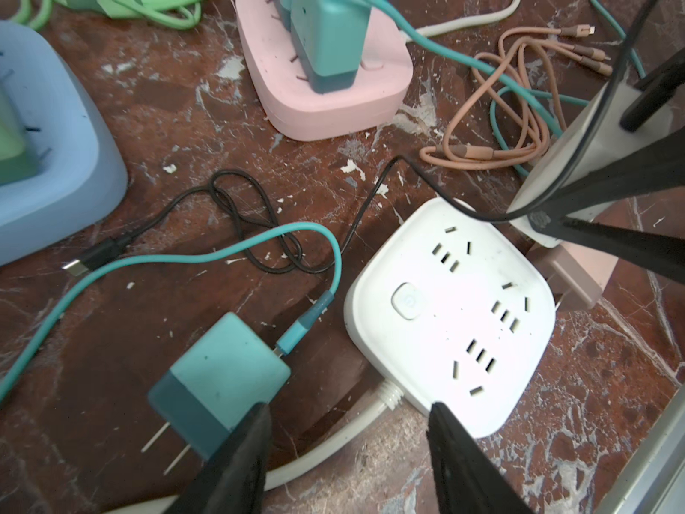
* **the pink plug at (576, 275) observed depth (mm):** 169
* **closest between the teal plug at (216, 383) and the white socket at (452, 311):** teal plug
* **the spot at (254, 468) camera depth (mm):** 82
* **range to the spot at (19, 235) (mm):** 131
